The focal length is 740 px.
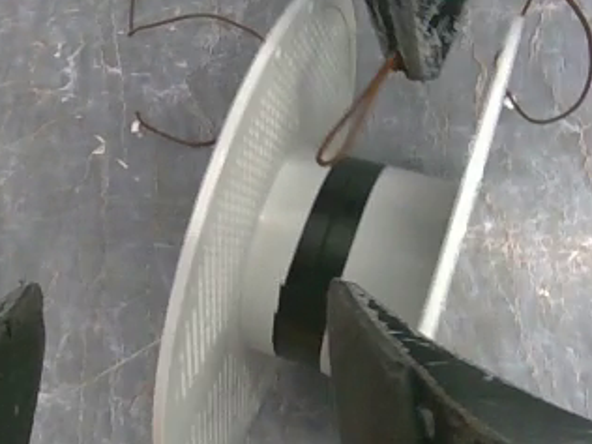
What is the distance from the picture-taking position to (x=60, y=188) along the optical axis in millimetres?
417

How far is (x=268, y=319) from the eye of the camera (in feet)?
0.825

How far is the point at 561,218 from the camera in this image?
377mm

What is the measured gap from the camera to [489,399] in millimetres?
93

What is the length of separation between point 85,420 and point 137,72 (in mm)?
202

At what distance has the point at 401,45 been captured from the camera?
224 millimetres

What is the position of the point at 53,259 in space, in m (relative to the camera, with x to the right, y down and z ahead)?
(-0.139, 0.022, 0.408)

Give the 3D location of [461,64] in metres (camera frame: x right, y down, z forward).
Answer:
(0.086, -0.083, 0.401)

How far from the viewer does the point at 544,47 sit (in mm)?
399

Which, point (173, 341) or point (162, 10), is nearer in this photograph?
point (173, 341)

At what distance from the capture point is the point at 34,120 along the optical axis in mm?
430

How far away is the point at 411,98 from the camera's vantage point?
0.401 m

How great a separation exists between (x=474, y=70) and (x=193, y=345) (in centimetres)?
25.0

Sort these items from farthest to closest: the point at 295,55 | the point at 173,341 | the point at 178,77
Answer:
the point at 178,77, the point at 295,55, the point at 173,341

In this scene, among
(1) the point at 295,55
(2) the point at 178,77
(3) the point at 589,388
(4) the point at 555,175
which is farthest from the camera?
(2) the point at 178,77

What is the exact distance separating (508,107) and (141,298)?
0.217 meters

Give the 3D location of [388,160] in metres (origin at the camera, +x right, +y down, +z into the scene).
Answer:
(0.047, -0.033, 0.395)

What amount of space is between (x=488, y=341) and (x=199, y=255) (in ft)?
0.683

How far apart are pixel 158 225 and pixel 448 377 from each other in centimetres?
32.0

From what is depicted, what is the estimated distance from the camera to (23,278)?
1.337 ft

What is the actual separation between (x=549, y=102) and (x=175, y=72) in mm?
203

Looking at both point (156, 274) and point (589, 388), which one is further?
point (156, 274)

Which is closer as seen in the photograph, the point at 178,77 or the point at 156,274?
the point at 156,274
